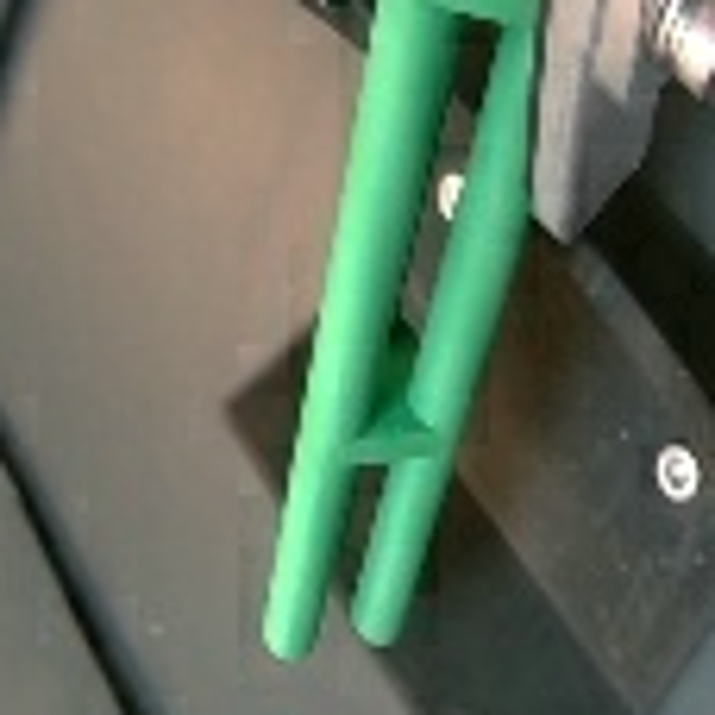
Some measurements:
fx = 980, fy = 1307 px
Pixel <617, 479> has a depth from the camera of 23.9 cm.
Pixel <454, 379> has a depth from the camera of 17.3 cm.
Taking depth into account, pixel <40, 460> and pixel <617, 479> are 24.1 cm apart.
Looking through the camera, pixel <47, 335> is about 38.4 cm away.
